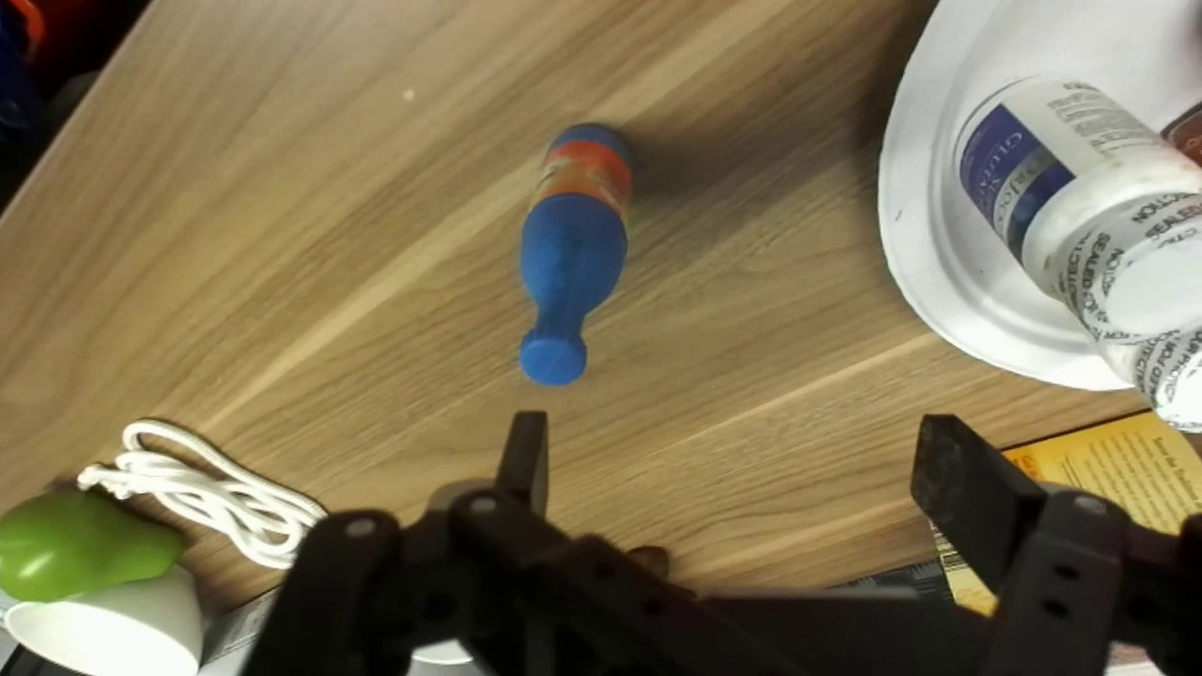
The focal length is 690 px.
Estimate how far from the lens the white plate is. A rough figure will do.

Approximately 8 inches.

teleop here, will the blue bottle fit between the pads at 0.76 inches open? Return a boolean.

False

